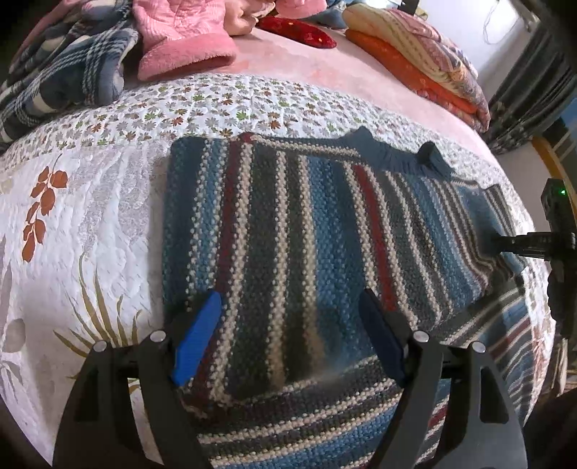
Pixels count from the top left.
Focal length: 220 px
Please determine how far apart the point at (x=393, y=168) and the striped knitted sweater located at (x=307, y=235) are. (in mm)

144

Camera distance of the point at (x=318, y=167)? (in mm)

173

